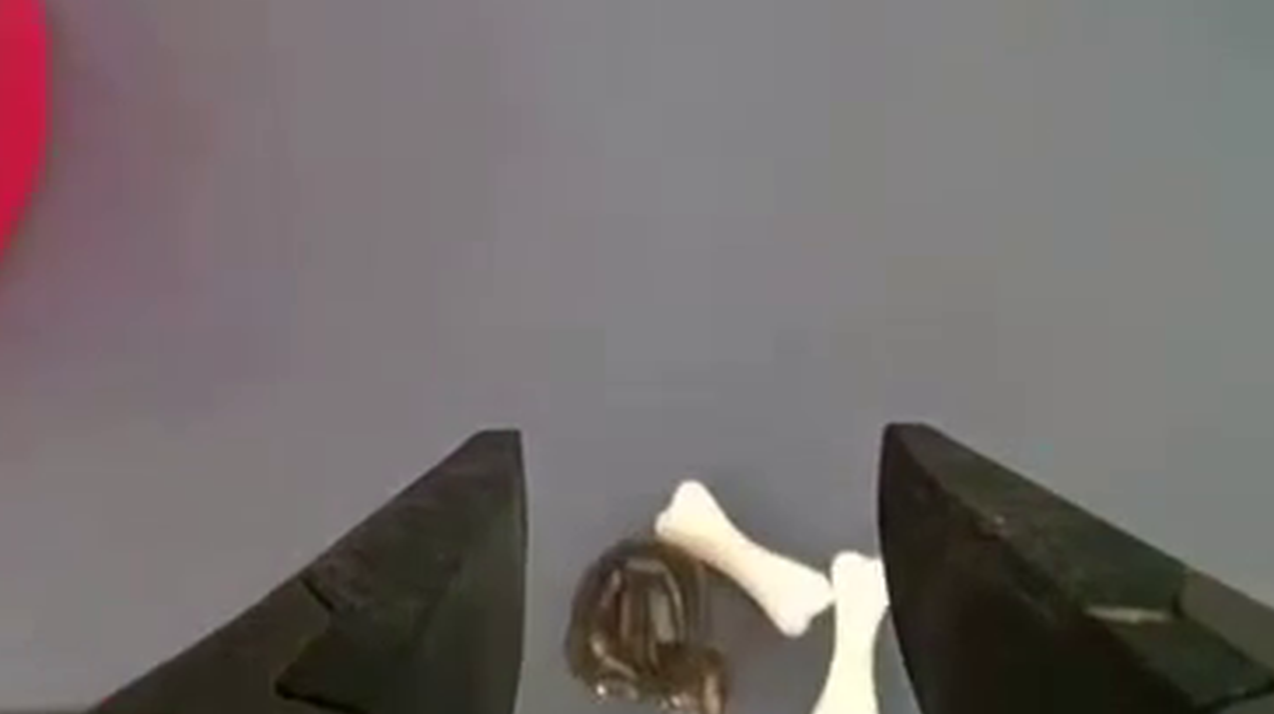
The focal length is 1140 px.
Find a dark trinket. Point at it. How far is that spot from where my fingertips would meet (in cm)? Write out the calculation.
Where the fingertips would meet: pixel (715, 478), depth ≈ 10.9 cm
Dark trinket: pixel (649, 628), depth ≈ 14.6 cm
Ahead = object depth − fingertip depth = 14.6 − 10.9 = 3.7 cm
Right of the fingertips ≈ -0.5 cm
Down from the fingertips ≈ 2.6 cm
Total distance = √(ahead² + right² + down²) = √(3.7² + (-0.5)² + 2.6²) = 4.5 cm
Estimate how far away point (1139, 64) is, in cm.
16.7
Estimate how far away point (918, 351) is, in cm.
16.2
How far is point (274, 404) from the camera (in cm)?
17.1
